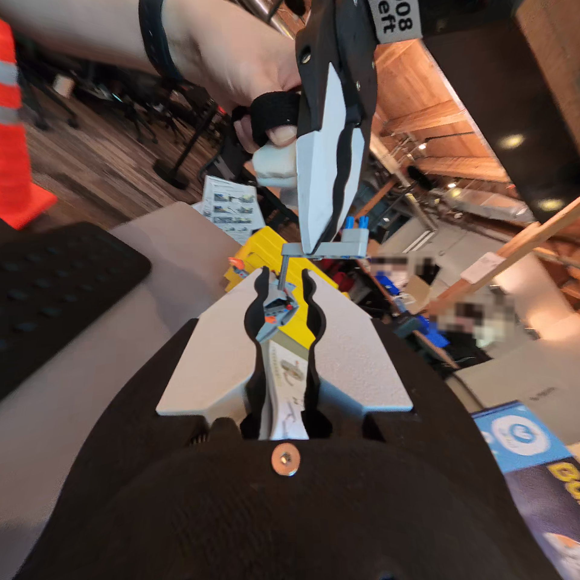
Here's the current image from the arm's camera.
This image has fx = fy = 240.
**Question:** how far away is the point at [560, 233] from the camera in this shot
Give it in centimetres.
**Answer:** I'd estimate 401.4cm.

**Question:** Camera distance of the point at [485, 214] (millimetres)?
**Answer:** It's 4298mm away.

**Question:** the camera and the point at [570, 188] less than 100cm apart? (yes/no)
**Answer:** no

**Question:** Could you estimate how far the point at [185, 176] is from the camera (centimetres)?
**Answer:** Around 276.2cm.

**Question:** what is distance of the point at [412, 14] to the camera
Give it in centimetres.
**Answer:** It's roughly 14.7cm from the lens.

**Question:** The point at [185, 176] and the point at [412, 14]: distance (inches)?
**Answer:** ~122.6in

